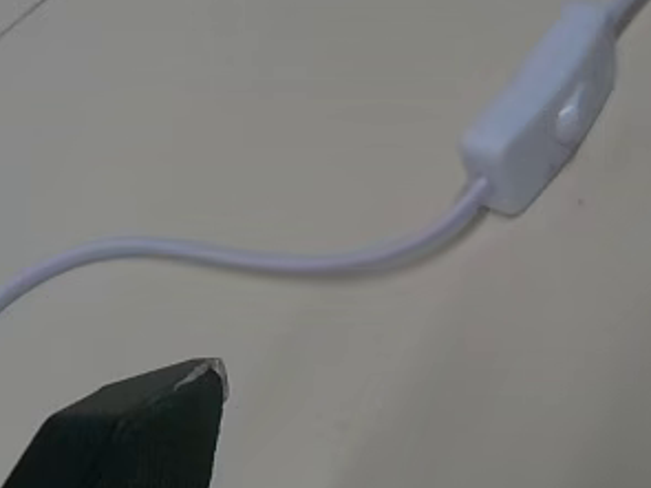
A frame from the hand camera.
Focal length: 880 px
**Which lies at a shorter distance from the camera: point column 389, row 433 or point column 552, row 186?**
Point column 389, row 433

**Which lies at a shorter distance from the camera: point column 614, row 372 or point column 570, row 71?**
Point column 614, row 372

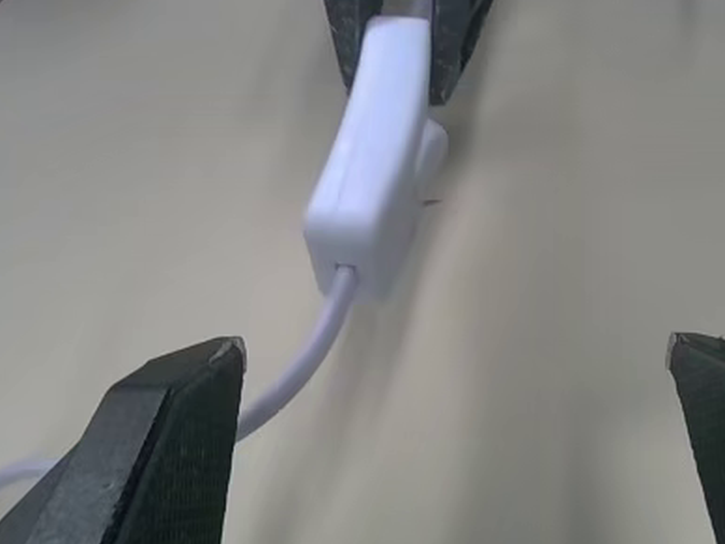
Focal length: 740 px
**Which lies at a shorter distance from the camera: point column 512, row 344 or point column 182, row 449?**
Point column 182, row 449

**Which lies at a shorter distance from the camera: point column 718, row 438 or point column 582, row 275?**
Point column 718, row 438

